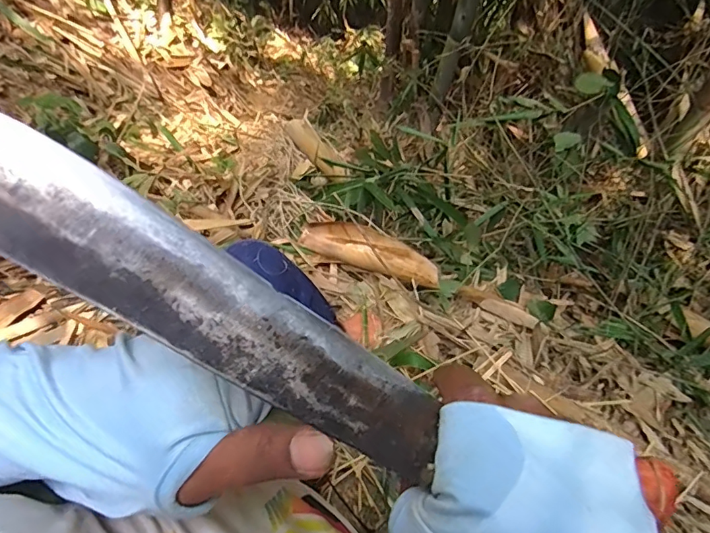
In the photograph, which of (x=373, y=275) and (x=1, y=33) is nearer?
(x=373, y=275)

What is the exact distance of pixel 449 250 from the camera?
4.604ft

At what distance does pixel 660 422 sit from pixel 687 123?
1.009m

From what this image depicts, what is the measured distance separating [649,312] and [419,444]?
170.3 centimetres

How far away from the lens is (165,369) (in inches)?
7.66

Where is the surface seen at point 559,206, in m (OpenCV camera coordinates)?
(0.687, -0.203, 1.610)

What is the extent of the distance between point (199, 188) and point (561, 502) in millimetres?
1493

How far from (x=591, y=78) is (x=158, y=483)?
6.208 feet

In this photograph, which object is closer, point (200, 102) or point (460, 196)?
point (460, 196)

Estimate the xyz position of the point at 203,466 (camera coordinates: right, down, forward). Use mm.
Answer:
(-58, 77, 183)

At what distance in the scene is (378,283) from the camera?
1126 mm

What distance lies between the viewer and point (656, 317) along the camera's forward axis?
1680 mm

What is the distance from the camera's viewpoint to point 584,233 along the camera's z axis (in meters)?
1.541

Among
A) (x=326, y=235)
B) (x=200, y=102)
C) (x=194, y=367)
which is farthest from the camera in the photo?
(x=200, y=102)

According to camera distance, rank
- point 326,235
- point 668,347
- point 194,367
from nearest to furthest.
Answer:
point 194,367, point 326,235, point 668,347

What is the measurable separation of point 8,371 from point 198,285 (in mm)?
125

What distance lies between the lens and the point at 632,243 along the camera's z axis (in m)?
1.528

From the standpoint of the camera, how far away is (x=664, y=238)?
5.940 ft

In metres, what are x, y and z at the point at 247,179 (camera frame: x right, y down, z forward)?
(-0.355, -0.287, 1.572)

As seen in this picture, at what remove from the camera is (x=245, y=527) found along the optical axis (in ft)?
0.896

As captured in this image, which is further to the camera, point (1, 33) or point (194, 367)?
point (1, 33)

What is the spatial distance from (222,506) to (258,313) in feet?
0.543

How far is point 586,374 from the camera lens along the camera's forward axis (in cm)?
120.3
